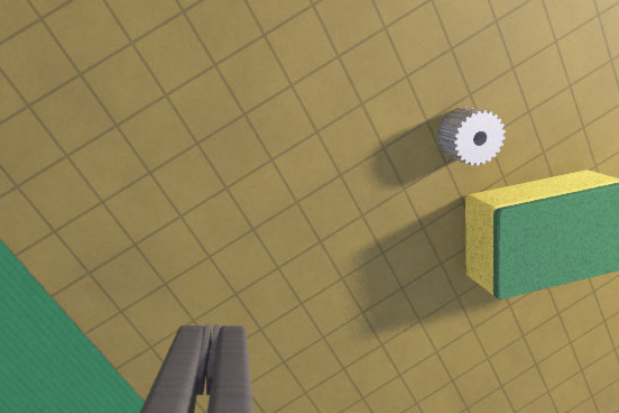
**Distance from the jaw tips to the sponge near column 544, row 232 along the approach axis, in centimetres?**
17.4 cm in the pointing direction.

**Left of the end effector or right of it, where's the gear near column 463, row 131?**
Right, no doubt.

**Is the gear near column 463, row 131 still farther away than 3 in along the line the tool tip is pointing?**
yes

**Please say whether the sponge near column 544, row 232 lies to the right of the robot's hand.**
yes

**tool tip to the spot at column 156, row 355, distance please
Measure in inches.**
Approximately 8.9 in.

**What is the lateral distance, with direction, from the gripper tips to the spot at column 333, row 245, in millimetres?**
Approximately 67 mm right.

